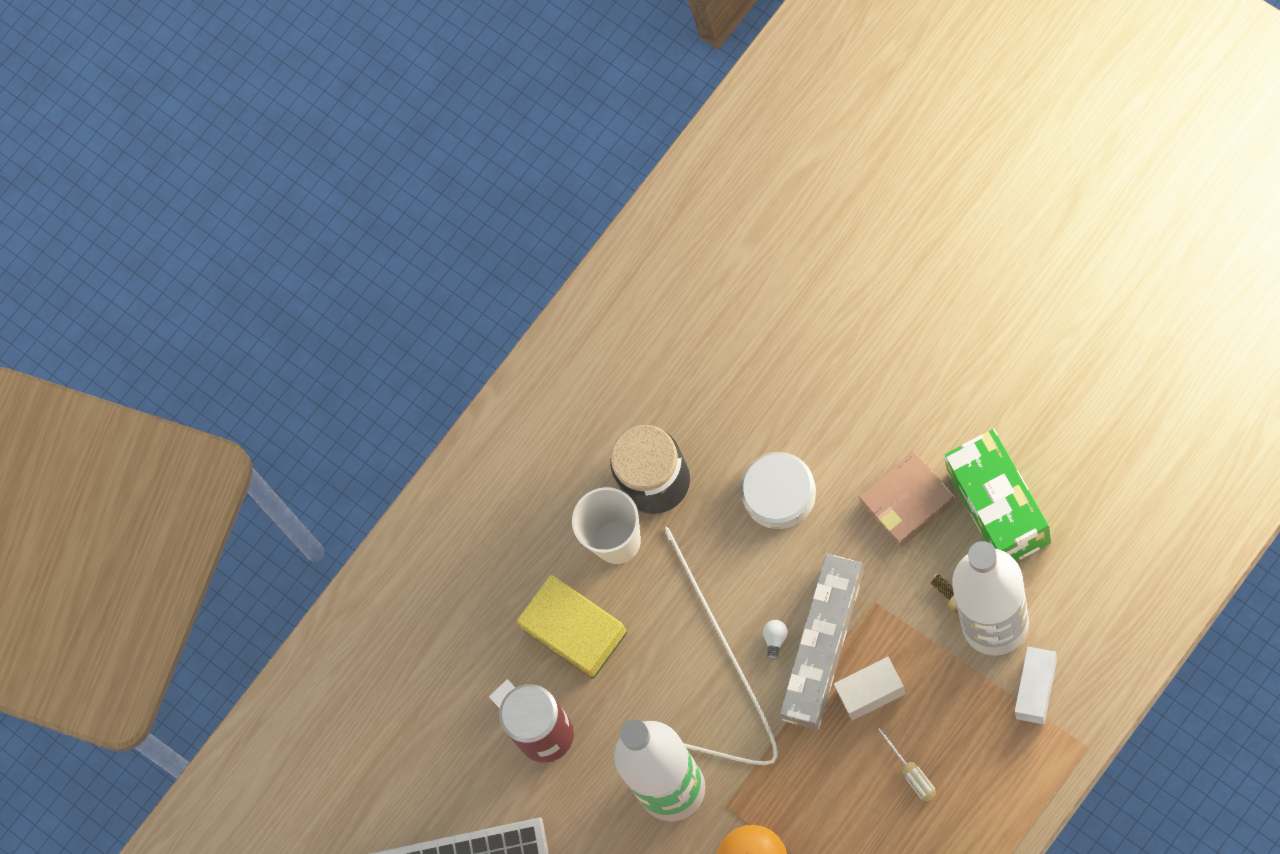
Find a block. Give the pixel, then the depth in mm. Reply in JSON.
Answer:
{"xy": [870, 688], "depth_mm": 3878}

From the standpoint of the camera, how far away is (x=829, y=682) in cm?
390.4

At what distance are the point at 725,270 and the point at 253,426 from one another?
4.074ft

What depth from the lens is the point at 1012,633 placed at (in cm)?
383.9

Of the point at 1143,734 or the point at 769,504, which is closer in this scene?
the point at 769,504

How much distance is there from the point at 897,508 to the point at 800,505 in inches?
4.35

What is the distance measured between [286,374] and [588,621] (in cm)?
130.9

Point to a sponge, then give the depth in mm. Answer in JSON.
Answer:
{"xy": [572, 626], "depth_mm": 3951}

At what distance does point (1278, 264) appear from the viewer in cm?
399.7

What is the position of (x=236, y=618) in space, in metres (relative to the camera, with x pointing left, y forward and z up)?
(0.586, 5.037, -0.278)

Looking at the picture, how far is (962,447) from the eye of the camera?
12.820ft

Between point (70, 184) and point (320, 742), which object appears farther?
point (70, 184)

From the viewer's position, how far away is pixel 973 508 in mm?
3890

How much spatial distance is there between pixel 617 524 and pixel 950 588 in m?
0.395

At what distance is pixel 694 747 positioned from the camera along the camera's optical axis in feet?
12.873

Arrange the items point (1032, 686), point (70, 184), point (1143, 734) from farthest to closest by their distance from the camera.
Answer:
1. point (70, 184)
2. point (1143, 734)
3. point (1032, 686)

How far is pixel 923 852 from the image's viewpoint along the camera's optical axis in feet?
12.652

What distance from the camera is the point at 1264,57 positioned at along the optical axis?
160.36 inches

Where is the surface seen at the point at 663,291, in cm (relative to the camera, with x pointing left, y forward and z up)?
(-2.8, 409.5, 16.0)
